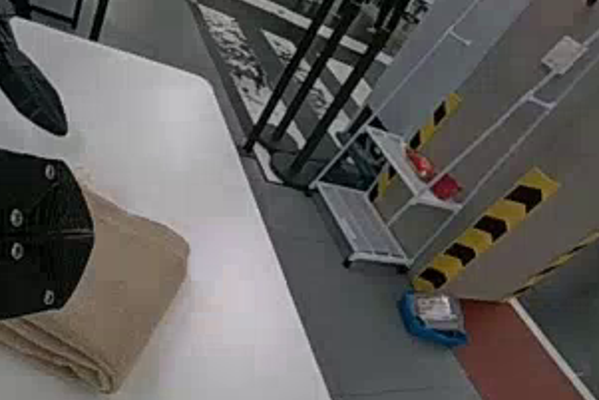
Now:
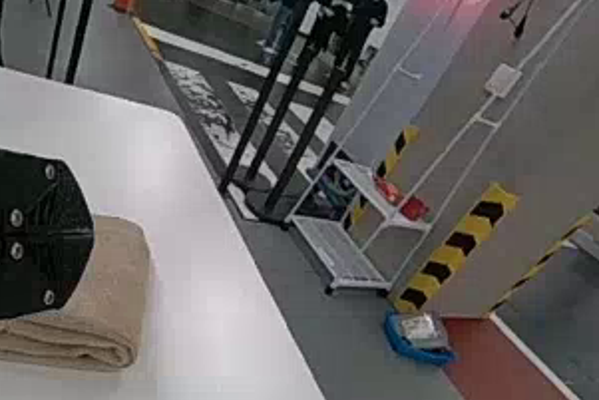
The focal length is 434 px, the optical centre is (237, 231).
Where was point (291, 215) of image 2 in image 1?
[316, 182]
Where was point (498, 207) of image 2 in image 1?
[536, 194]
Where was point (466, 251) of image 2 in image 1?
[495, 236]
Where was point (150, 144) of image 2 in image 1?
[175, 114]
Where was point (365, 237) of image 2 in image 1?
[391, 212]
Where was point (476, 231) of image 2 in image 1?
[508, 217]
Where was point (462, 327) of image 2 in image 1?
[480, 310]
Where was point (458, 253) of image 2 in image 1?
[486, 238]
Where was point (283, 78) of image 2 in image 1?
[325, 31]
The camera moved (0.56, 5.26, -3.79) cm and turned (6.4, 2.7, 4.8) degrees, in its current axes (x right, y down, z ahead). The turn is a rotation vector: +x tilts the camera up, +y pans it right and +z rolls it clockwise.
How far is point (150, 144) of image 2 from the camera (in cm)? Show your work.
Same point in image 1: (175, 114)
Lens distortion: small
Without the rotation = (175, 114) rotated by (-6.4, -2.7, -4.8) degrees = (148, 170)
Shift in y = 170 − 144 = 26 px
Pixels from centre = 170 − 231 = -61 px
Depth = (focal length × move down − pixels from centre × move ahead) ÷ shift = (434 × 5.26 − (-61) × (-3.79)) ÷ 26 = (2282.84 − 231.19) ÷ 26 = 2051.65 ÷ 26 = 78.9 cm
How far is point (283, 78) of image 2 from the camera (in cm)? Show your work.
Same point in image 1: (325, 31)
Lens distortion: small
Without the rotation = (325, 31) rotated by (-6.4, -2.7, -4.8) degrees = (286, 83)
Shift in y = 83 − 78 = 5 px, too small to triangulate
Depth ≈ 606.5 cm
